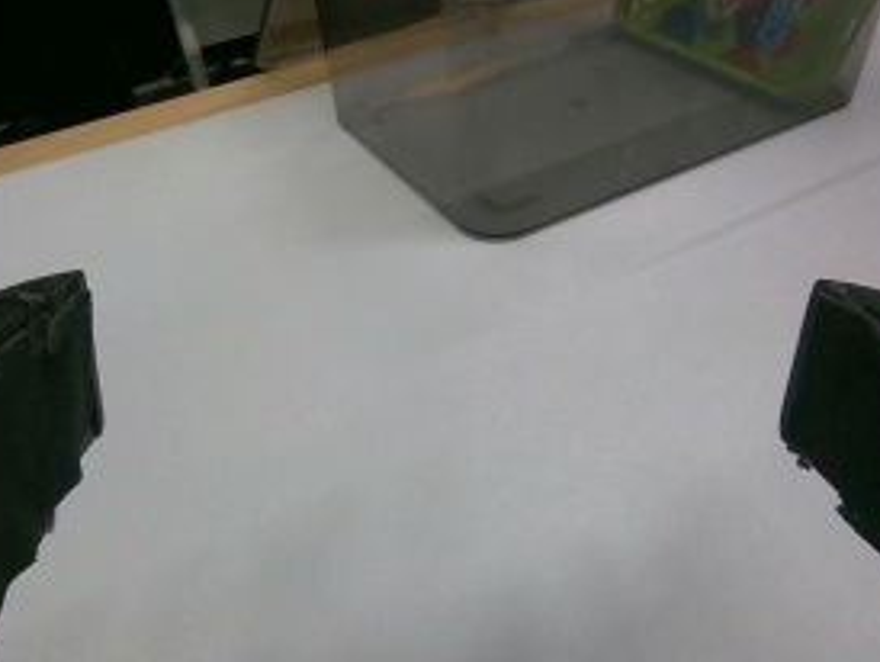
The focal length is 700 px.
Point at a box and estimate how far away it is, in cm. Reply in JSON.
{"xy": [582, 36], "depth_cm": 24.9}
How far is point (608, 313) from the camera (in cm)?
24.8
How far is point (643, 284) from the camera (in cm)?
25.8
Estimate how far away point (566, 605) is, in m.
0.17
